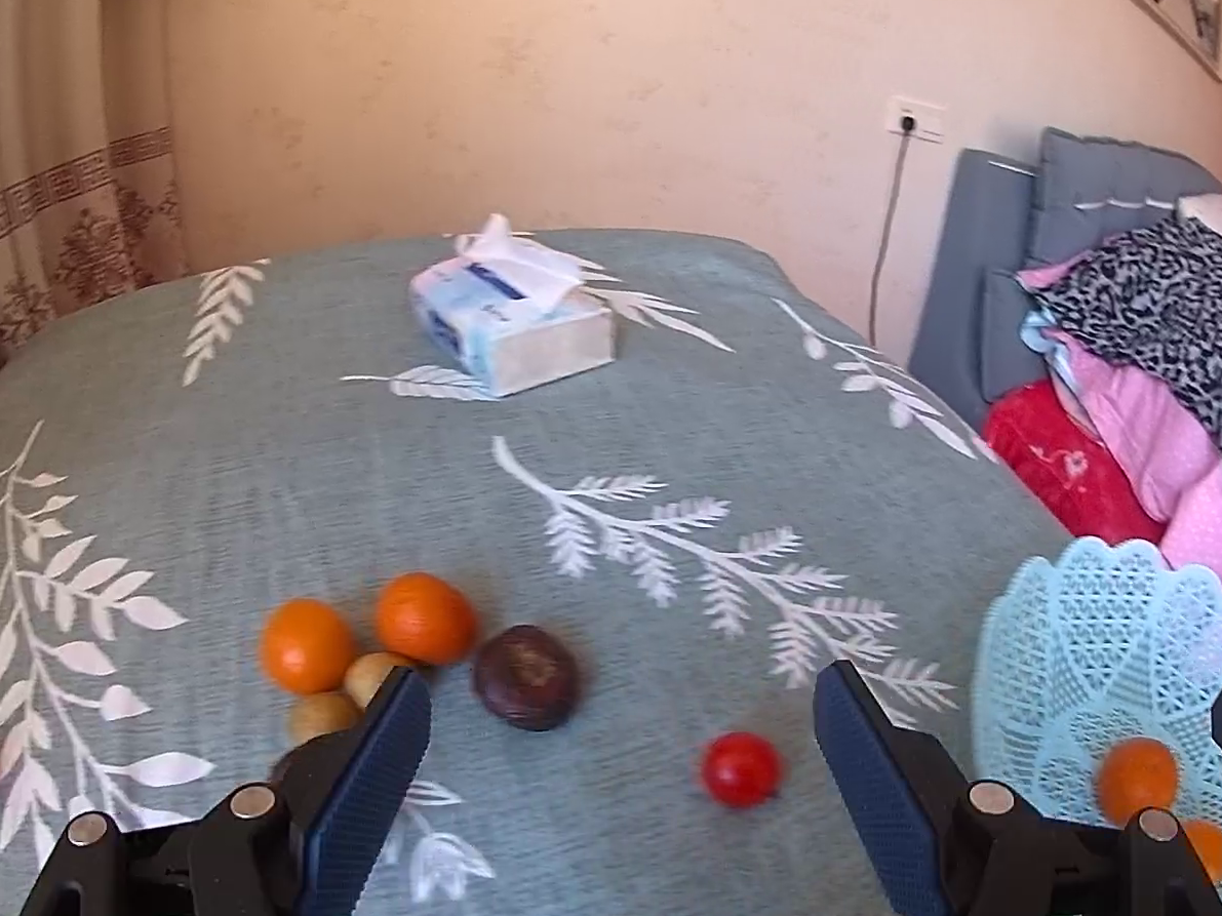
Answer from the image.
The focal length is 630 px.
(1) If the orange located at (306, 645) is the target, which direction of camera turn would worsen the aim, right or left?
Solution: right
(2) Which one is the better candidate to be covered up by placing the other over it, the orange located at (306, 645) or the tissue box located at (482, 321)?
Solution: the orange
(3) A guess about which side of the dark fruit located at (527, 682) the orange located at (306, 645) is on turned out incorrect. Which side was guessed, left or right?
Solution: right
